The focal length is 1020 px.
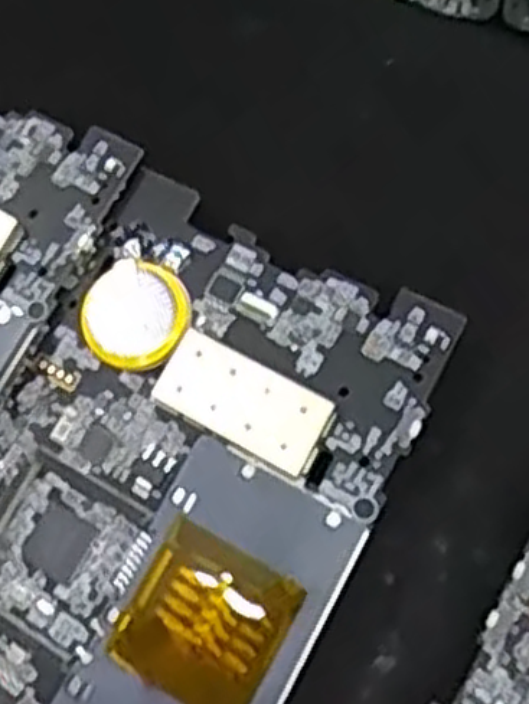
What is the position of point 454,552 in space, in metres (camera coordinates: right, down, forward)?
(0.032, 0.034, 0.185)

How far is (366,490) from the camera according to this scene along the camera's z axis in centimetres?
17.8

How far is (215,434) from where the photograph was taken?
18.1 cm

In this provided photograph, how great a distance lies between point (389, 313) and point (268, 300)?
0.071 feet

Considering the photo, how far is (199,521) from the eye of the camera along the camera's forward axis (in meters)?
0.175

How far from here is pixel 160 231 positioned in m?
0.193

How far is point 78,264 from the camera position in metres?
0.192

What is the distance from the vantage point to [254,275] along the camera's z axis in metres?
0.189

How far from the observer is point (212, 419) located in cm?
18.2

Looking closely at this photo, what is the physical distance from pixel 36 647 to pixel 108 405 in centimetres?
4.3

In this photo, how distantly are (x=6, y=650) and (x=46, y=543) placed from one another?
0.73 inches

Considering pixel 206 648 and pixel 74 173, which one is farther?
pixel 74 173

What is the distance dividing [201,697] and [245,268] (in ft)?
0.240

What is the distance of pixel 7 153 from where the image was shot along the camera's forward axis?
0.649ft

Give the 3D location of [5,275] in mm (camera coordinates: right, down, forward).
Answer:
(-50, -15, 192)

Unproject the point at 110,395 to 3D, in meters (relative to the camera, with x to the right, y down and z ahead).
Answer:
(-0.028, 0.008, 0.188)

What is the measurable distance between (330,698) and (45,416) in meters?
0.069

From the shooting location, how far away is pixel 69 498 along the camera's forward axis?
185mm

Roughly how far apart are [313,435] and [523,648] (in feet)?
0.151
